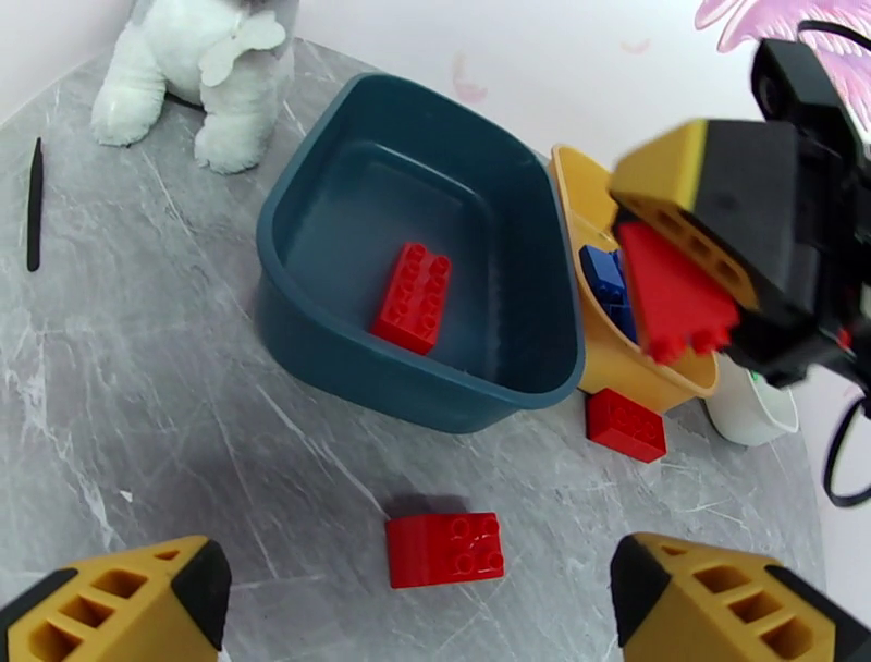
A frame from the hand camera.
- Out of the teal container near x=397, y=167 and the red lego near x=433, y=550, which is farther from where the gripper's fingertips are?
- The teal container.
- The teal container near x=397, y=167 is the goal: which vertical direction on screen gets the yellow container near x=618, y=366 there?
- Up.
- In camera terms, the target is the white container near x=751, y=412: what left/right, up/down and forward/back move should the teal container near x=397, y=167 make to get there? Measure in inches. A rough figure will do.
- Right: 13 in, down: 8 in, forward: 0 in.
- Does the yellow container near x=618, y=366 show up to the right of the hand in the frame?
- Yes.
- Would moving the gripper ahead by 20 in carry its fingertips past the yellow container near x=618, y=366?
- Yes.
